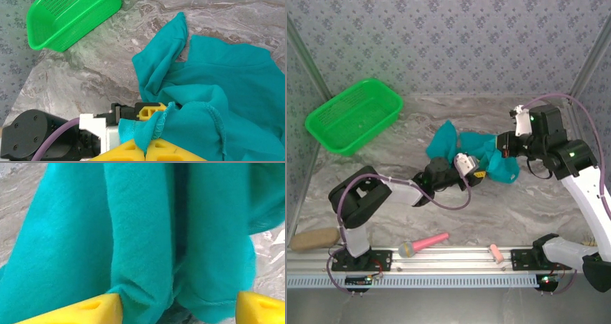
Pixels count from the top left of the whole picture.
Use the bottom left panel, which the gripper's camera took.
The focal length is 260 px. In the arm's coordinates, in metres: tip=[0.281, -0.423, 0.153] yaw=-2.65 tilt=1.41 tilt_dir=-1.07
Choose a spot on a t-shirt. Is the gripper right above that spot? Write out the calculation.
T-shirt: pixel (210, 169)
Where the gripper would land: (177, 307)
Error right in the picture: about 0.015 m
Error up in the picture: about 0.020 m
Picture right, in the arm's axes = (cos(yaw), sin(yaw)) = (cos(-2.65), sin(-2.65)) = (-0.882, -0.472)
Picture up, in the arm's axes = (-sin(yaw), cos(yaw)) = (0.472, -0.882)
Move = error right * picture right + error up * picture up = 0.015 * (-0.882, -0.472) + 0.020 * (0.472, -0.882) = (-0.004, -0.025) m
Target = tip + move = (0.281, -0.423) + (-0.004, -0.025) = (0.277, -0.448) m
Distance to move = sqrt((-0.004)^2 + (-0.025)^2) = 0.025 m
Lined up (within 0.02 m)? 0.025 >= 0.02, so no
